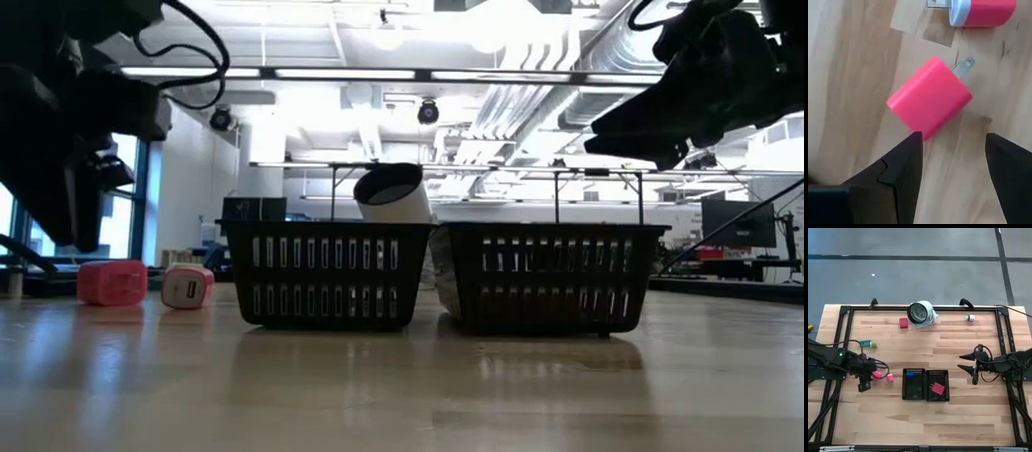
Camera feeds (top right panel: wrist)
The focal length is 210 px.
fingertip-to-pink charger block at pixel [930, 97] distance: 1.2 inches
